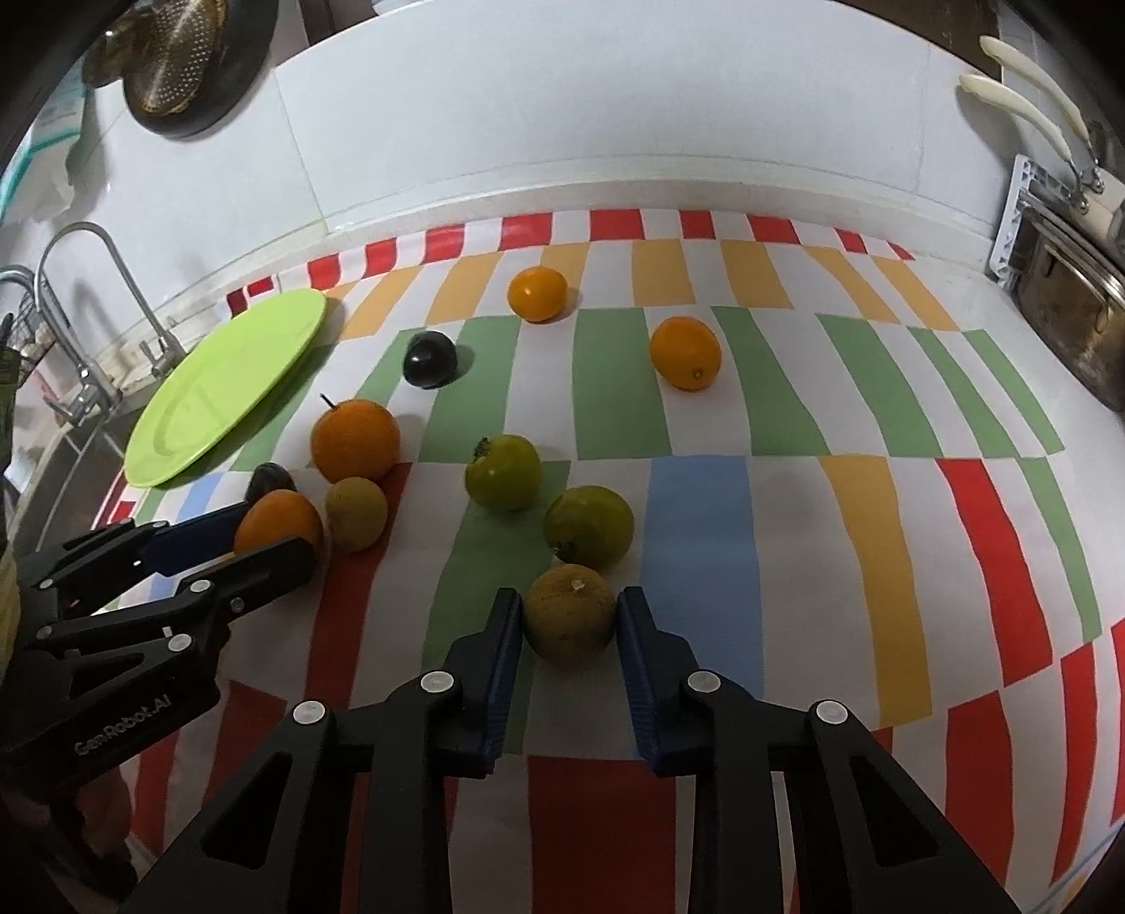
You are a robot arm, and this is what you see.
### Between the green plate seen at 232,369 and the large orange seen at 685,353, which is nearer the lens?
large orange

